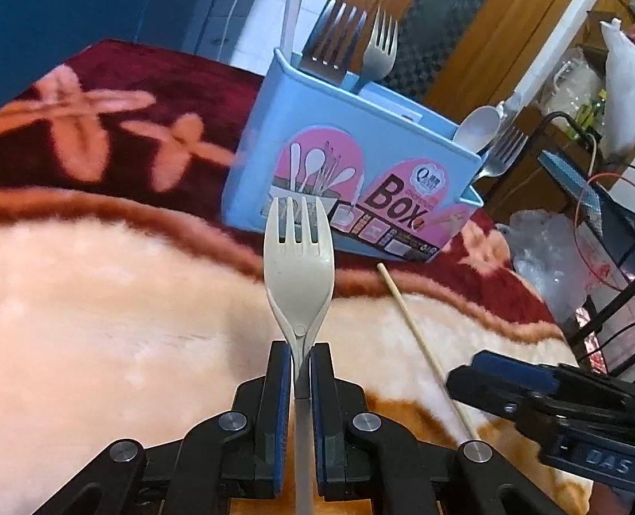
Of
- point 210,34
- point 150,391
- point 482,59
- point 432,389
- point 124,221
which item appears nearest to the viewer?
point 150,391

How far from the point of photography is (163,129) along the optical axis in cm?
25.6

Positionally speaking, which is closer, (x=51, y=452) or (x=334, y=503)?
(x=51, y=452)

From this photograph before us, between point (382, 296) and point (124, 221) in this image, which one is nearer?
point (124, 221)

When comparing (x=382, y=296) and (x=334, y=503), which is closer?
(x=334, y=503)

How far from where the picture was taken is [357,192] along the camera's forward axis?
218mm

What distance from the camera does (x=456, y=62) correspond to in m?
1.23

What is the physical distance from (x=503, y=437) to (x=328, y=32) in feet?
0.87

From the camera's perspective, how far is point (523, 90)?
1228 mm

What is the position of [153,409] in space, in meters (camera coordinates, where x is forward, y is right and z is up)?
(0.124, -0.066, -0.062)

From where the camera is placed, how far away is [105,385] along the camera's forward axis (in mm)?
120

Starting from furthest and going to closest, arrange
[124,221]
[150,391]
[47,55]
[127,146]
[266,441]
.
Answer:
1. [47,55]
2. [127,146]
3. [124,221]
4. [150,391]
5. [266,441]

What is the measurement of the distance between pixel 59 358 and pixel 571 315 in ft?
2.10

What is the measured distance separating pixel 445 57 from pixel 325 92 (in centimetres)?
139.3

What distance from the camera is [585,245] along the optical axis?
49.2 centimetres

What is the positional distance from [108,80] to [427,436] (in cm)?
39.5

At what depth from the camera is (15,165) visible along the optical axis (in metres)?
0.16

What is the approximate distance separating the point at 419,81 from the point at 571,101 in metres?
0.64

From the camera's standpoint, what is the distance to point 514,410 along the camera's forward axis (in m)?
0.14

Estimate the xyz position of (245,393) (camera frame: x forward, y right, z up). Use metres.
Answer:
(0.093, -0.020, -0.038)

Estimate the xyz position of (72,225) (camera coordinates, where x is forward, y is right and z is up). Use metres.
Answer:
(0.157, -0.131, 0.018)

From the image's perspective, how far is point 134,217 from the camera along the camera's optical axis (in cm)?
18.0

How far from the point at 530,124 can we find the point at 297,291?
137.6 centimetres
